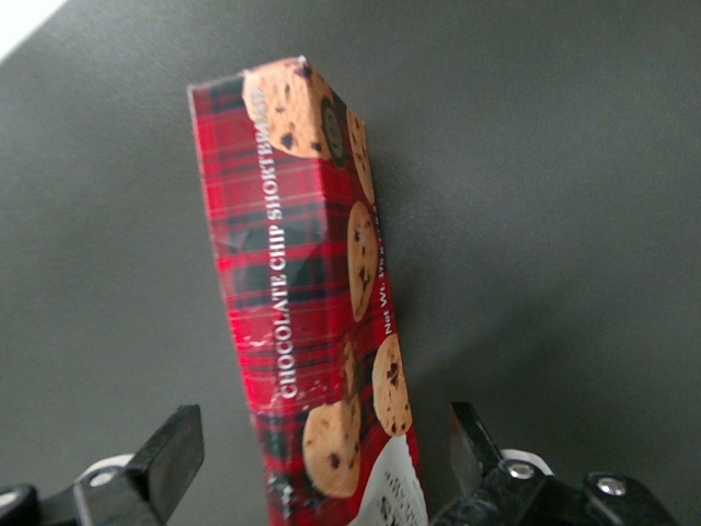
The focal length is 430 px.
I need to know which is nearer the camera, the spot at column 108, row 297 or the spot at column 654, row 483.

It's the spot at column 654, row 483.

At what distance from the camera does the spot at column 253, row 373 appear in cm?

About 11.9 cm from the camera.

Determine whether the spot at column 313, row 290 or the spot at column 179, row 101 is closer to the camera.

The spot at column 313, row 290 is nearer the lens.

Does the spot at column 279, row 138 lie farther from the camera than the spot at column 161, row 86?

No.

